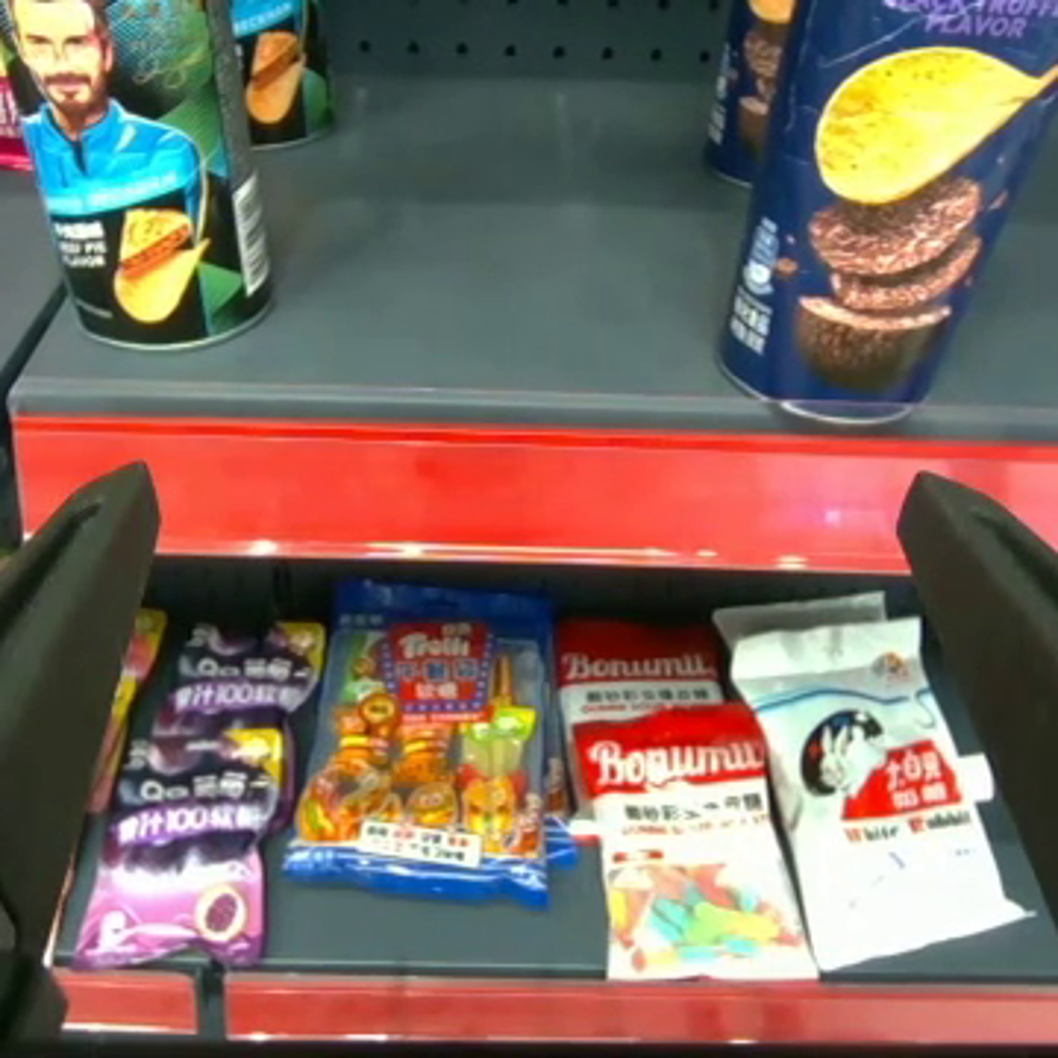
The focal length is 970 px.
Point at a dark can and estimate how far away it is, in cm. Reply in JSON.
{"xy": [924, 83], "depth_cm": 21.9}
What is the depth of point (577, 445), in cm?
27.4
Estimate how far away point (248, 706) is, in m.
0.68
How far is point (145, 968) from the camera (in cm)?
56.3
